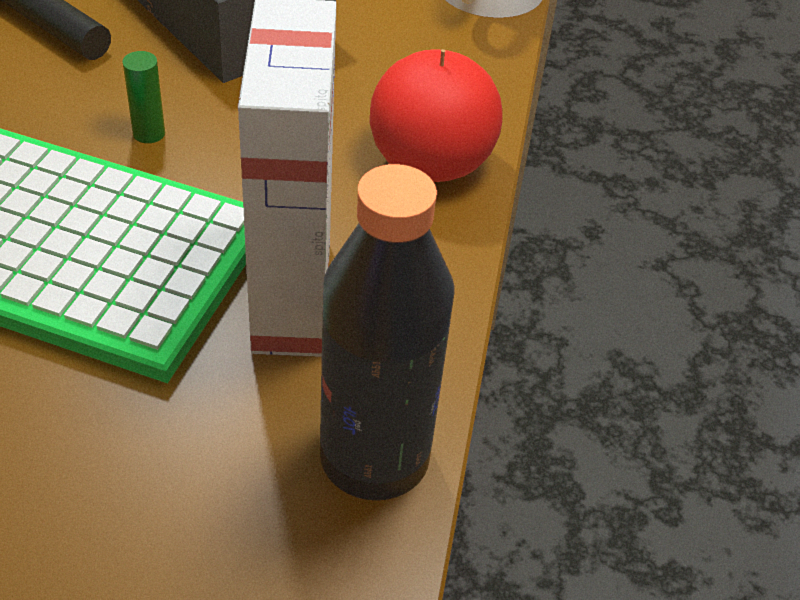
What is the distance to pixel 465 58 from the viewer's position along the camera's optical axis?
26.17 inches

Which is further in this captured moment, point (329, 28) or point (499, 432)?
point (499, 432)

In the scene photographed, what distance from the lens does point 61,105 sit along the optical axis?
721mm

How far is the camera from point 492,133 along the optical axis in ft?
2.16

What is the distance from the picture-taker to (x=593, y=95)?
2134 mm

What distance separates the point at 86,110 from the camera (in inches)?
28.31

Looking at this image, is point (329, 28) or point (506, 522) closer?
point (329, 28)

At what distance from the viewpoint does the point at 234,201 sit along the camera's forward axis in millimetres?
650

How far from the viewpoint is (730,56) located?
7.391ft

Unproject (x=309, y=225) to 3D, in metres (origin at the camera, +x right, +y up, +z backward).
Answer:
(-0.042, 0.035, -0.521)

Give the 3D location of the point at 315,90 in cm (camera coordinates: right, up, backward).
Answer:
(-3.6, 9.0, -48.1)

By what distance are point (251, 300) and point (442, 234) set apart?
0.15 meters

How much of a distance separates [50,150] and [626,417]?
111.7cm

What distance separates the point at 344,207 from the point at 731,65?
1757 mm

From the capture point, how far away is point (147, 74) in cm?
66.4

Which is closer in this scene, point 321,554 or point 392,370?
point 392,370

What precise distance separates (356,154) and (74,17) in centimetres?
21.6
